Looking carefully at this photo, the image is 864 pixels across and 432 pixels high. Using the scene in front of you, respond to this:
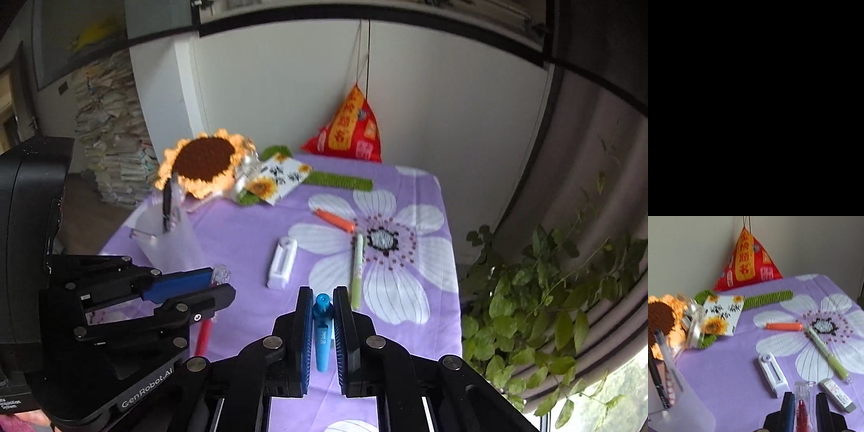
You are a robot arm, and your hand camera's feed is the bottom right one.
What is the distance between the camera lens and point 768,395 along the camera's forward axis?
0.822 feet

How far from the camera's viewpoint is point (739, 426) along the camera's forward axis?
22.1cm

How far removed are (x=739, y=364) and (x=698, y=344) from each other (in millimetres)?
83

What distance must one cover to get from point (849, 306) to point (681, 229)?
563 millimetres

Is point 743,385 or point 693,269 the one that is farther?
point 693,269

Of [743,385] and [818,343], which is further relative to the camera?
[818,343]

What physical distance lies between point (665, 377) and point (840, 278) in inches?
32.12

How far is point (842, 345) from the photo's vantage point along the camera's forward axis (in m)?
0.297

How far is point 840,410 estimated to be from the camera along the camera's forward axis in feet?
0.686

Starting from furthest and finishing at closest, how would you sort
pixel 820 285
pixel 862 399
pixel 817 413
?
1. pixel 820 285
2. pixel 862 399
3. pixel 817 413

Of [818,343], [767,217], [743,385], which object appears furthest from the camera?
[767,217]

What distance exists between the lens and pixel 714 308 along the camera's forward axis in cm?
38.4

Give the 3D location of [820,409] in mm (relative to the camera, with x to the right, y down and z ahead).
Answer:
(34, 47, 90)

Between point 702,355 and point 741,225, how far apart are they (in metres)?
0.454

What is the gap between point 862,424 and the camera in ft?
0.607

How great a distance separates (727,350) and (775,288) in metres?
0.214

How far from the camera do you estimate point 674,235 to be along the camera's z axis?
534mm

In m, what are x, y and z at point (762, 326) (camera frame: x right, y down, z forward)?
(0.012, 0.005, 0.363)

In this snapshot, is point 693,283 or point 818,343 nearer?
point 818,343

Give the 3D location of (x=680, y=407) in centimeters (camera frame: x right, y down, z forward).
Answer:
(-8.0, 7.7, 16.2)

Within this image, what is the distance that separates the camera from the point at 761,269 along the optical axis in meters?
0.517

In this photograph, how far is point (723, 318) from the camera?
358 millimetres

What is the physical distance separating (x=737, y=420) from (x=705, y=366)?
0.116 m
